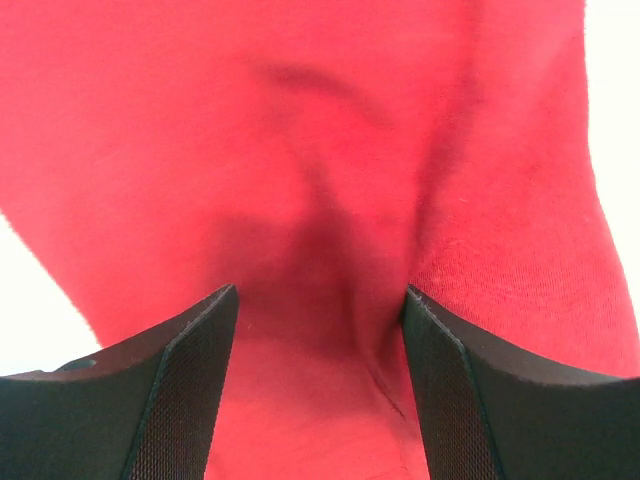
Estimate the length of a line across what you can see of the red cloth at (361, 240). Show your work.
Real span ~ 21.8 cm
Edge pixels: (25, 240), (610, 240)
Span in pixels = 610 - 25 = 585 px
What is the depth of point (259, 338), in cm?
15.7
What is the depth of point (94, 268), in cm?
15.7
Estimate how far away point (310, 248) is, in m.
0.141
